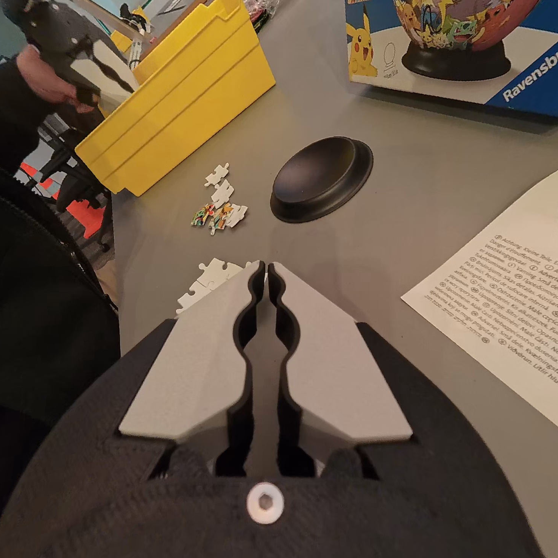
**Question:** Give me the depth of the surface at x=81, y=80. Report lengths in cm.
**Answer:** The surface at x=81, y=80 sits about 39.7 cm away.

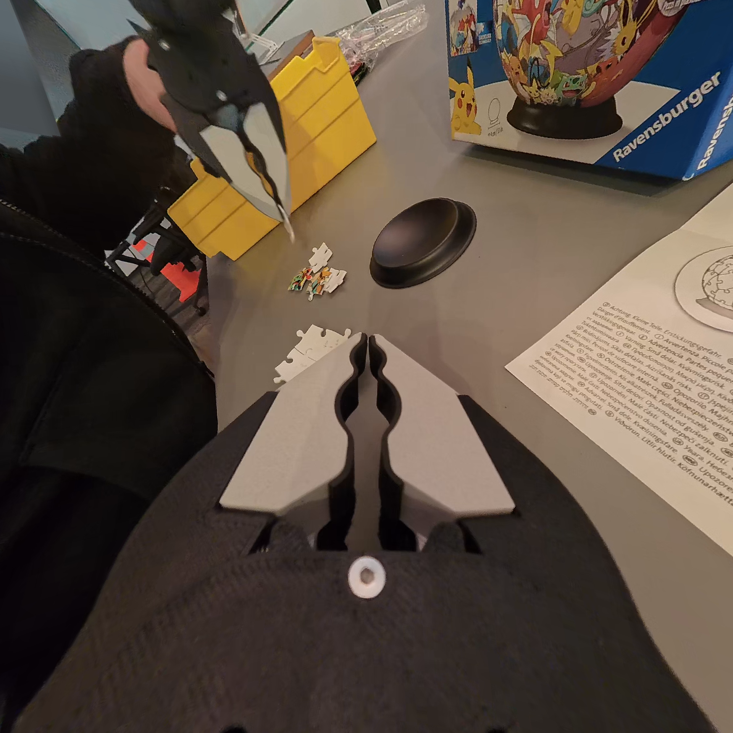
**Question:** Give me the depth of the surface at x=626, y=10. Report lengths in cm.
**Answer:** The surface at x=626, y=10 sits about 13.5 cm away.

